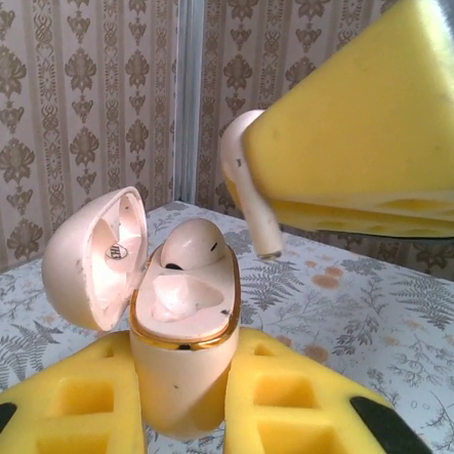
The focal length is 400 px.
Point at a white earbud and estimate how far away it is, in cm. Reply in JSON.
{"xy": [258, 213], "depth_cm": 7.9}
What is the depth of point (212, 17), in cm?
83.5
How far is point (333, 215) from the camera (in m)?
0.086
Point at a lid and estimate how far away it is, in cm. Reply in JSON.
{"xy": [111, 233], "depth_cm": 9.7}
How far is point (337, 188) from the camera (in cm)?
6.9
